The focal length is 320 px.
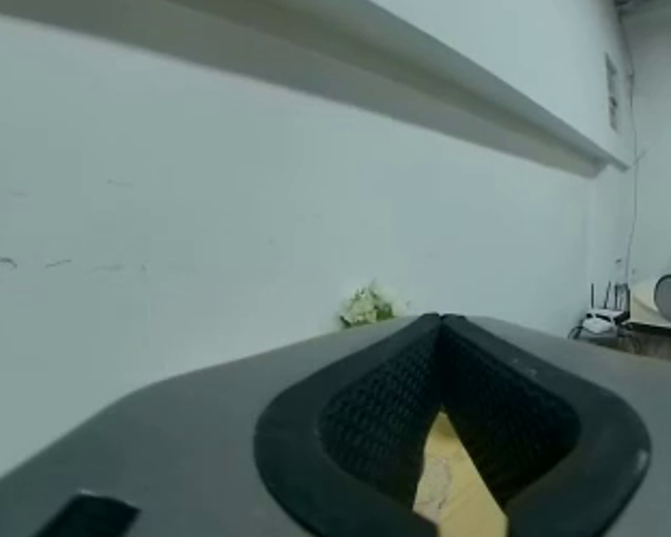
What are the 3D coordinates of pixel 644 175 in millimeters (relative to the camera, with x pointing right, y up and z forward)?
(2667, 644, 1943)

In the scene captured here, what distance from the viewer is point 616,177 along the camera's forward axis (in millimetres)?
1916

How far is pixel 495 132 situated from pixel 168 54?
38.69 inches

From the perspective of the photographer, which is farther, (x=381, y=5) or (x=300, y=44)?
(x=300, y=44)

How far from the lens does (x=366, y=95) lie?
0.654 meters

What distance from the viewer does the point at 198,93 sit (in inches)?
19.34

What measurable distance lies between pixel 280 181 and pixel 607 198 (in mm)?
2472

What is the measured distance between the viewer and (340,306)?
0.751m

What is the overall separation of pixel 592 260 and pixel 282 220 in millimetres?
2219

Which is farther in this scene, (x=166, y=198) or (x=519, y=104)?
(x=519, y=104)

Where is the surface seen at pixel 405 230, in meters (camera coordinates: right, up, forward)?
(0.173, 0.091, 0.809)

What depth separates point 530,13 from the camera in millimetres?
699

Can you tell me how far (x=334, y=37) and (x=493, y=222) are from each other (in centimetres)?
80.4

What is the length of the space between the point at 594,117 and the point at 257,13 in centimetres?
168.5

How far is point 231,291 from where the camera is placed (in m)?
0.614

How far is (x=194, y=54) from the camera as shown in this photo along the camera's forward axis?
46.5cm

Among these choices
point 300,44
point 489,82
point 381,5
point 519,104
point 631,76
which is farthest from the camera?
point 631,76

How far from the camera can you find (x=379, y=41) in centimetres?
57.3

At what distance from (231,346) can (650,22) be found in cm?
402.4

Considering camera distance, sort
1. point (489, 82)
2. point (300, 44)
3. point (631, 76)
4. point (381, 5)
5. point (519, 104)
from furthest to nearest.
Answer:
1. point (631, 76)
2. point (519, 104)
3. point (489, 82)
4. point (300, 44)
5. point (381, 5)

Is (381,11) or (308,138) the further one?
(308,138)

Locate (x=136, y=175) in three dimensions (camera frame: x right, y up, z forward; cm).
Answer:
(-31.6, 12.5, 48.4)

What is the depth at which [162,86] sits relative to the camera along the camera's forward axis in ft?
1.508
